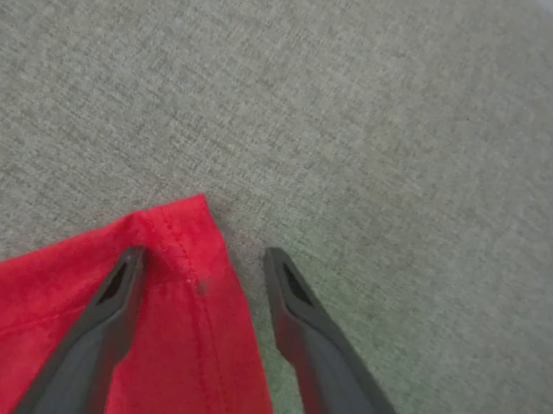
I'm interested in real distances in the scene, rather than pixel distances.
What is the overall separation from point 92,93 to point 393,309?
0.433ft

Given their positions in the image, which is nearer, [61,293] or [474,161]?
[61,293]

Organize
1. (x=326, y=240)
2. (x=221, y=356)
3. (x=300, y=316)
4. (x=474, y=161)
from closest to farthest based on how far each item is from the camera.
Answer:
1. (x=300, y=316)
2. (x=221, y=356)
3. (x=326, y=240)
4. (x=474, y=161)

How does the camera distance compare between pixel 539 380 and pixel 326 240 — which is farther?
pixel 539 380

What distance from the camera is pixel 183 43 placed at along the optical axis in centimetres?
12.0

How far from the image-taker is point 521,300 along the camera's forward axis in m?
0.167

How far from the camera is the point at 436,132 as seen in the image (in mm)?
159

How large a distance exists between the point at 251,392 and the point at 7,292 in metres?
0.078

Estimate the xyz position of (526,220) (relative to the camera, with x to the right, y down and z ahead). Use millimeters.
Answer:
(108, 6, 174)

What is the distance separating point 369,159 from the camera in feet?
0.472

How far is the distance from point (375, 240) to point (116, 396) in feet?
0.339

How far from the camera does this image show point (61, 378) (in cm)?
5.8

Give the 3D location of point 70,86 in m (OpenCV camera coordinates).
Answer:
(-0.066, -0.039, 0.102)

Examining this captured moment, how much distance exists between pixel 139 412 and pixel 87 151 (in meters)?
0.081

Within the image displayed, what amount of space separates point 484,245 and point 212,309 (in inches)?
4.68

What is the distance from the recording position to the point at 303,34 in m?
0.140

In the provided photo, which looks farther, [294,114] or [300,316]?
[294,114]

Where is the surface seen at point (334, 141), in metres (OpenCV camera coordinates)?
(0.021, -0.025, 0.138)

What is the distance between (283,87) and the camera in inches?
5.23

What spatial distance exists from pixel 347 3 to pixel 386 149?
0.206 feet

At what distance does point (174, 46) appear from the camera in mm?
118

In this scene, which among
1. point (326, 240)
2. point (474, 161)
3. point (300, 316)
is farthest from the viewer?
point (474, 161)

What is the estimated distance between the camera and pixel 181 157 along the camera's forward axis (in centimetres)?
11.4
